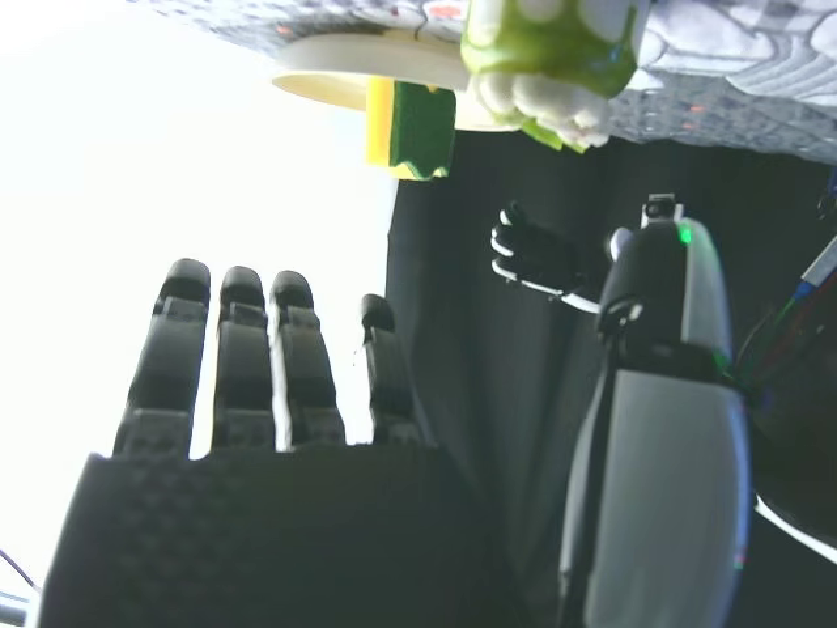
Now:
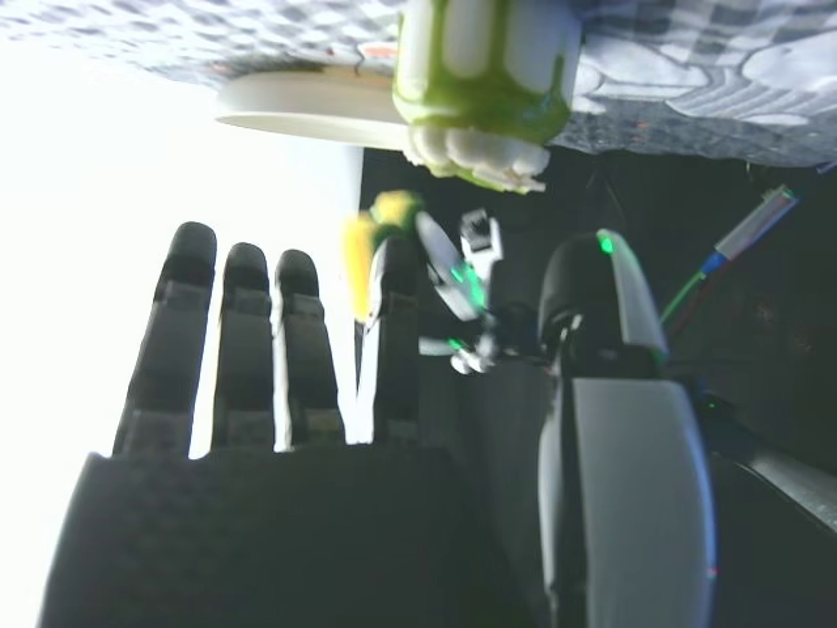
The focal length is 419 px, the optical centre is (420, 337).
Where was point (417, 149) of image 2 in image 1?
[482, 97]
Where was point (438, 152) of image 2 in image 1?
[504, 98]
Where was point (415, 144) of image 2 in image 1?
[480, 93]
